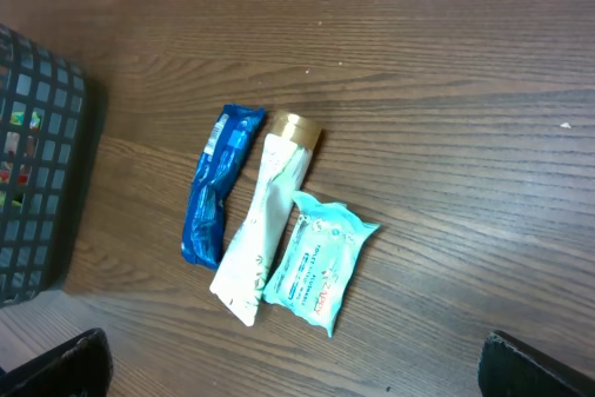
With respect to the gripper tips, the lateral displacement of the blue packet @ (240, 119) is 0.060 meters left.
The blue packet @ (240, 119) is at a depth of 0.416 meters.
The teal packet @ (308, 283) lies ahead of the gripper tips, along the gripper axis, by 0.222 meters.
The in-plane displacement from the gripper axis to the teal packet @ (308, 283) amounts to 0.013 meters right and 0.137 meters down.
